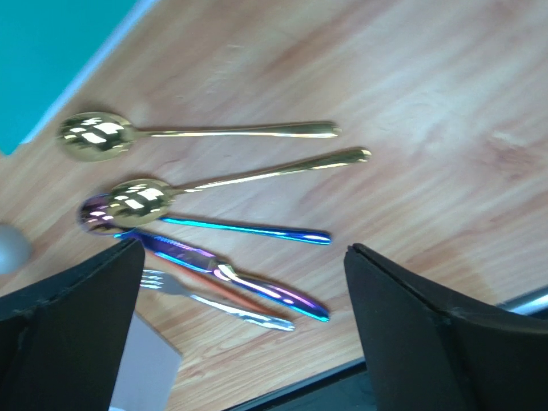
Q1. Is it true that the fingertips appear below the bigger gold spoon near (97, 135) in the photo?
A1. yes

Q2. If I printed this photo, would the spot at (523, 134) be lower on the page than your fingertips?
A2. no

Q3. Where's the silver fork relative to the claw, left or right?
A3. left

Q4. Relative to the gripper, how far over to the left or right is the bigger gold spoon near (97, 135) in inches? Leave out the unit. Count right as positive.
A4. -4.6

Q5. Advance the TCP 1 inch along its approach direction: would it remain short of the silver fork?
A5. yes

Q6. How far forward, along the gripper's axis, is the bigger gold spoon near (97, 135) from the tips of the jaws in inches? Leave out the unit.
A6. 5.9

